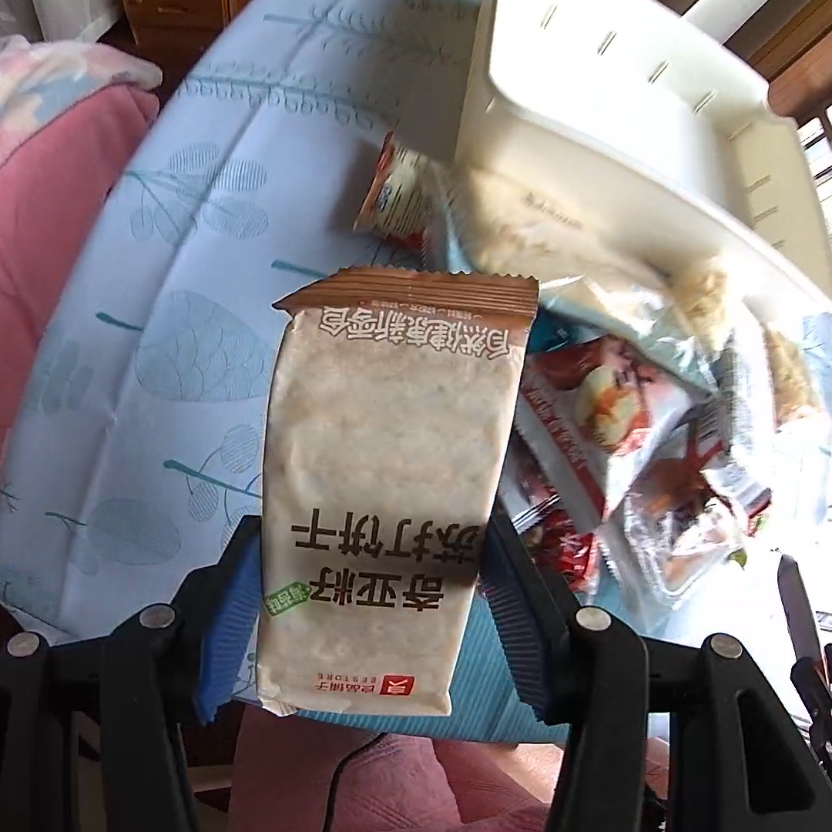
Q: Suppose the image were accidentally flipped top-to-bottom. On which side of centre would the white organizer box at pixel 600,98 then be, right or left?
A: Right
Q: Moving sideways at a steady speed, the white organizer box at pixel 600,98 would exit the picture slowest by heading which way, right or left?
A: Left
